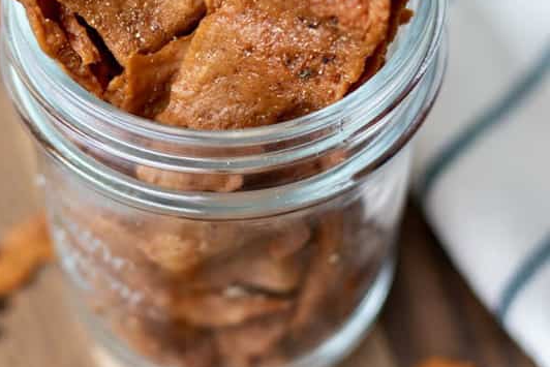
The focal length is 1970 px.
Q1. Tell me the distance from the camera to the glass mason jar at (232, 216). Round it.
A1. ~0.39 meters

